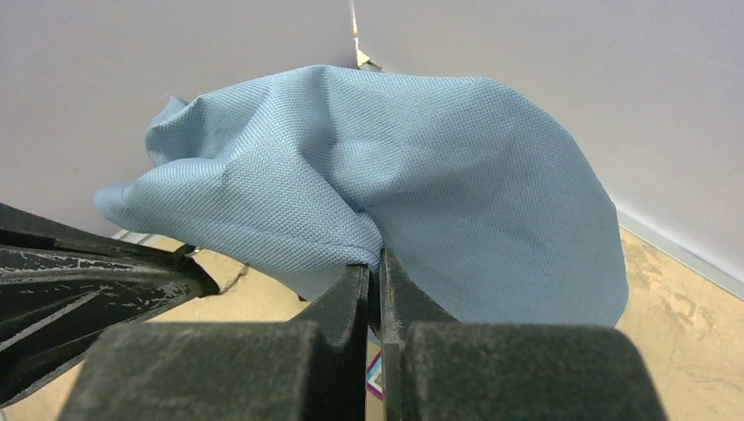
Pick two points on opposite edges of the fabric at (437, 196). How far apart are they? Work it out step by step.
Physical size ≈ 19.4 cm
Endpoints: (143, 174), (614, 210)
Size in pixels = √((614 − 143)² + (210 − 174)²) = 472 px
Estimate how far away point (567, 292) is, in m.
0.18
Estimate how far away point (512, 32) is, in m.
0.48
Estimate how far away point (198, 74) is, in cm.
56.0
